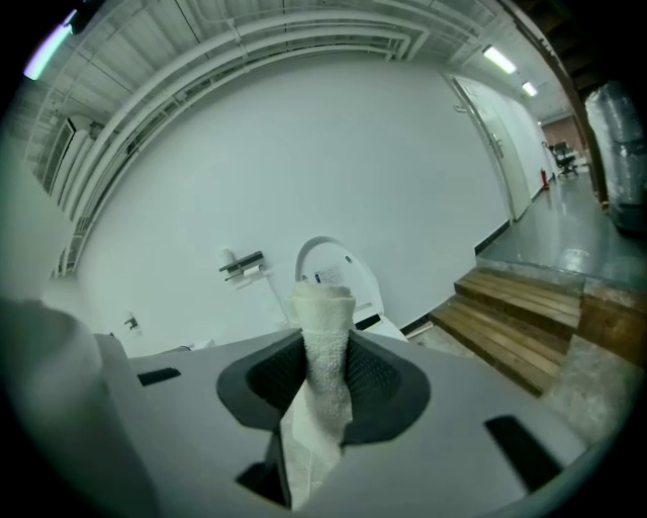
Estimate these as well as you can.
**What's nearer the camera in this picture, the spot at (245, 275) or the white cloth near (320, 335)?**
That's the white cloth near (320, 335).

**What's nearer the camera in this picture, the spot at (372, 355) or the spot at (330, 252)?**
That's the spot at (372, 355).

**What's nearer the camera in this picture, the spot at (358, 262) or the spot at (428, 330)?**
That's the spot at (358, 262).

